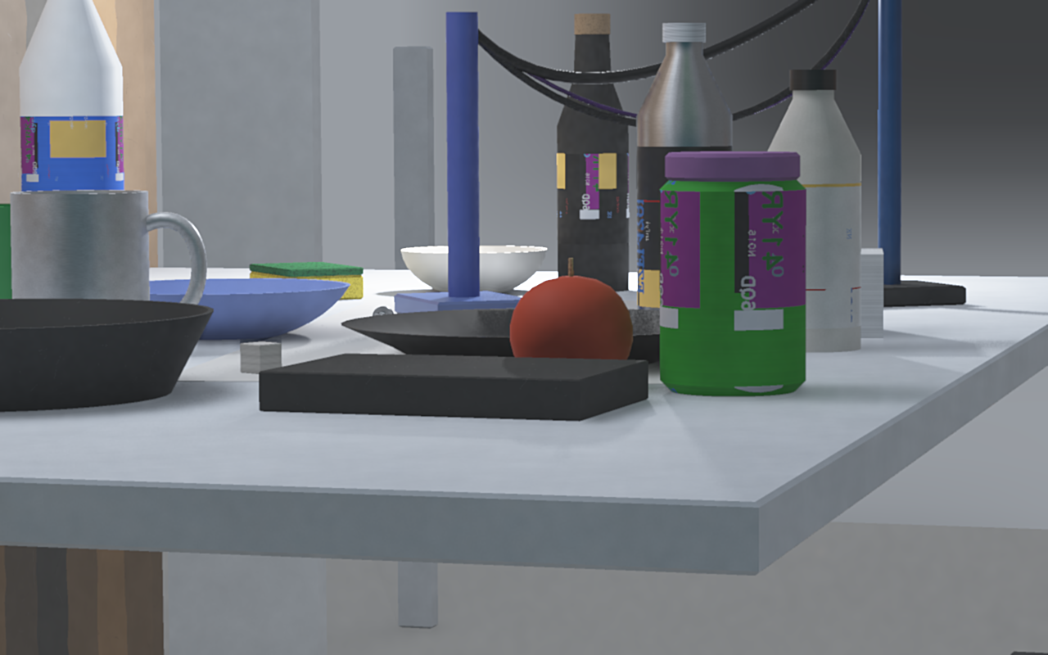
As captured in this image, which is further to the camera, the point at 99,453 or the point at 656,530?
the point at 99,453

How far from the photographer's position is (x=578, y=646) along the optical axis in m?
5.113

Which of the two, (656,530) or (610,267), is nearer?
(656,530)

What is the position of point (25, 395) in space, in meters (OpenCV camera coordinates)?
(-0.258, 0.035, 1.547)

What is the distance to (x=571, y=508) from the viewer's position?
1.206 metres

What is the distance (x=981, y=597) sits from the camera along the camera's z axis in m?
5.589

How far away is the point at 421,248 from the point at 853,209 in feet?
2.346

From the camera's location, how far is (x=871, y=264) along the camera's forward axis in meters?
1.986

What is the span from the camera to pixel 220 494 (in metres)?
1.249

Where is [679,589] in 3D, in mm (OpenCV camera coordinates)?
(296, 499, 5705)

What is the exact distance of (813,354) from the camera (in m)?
1.870

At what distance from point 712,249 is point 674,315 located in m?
0.044

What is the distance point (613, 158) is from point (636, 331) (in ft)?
1.951

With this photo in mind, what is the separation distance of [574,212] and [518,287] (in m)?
0.104

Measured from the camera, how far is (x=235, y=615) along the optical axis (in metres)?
4.572

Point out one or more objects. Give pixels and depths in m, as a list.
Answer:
- bottle (593,169): 2.474 m
- box (455,386): 1.506 m

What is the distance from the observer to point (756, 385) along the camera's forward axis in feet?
5.231
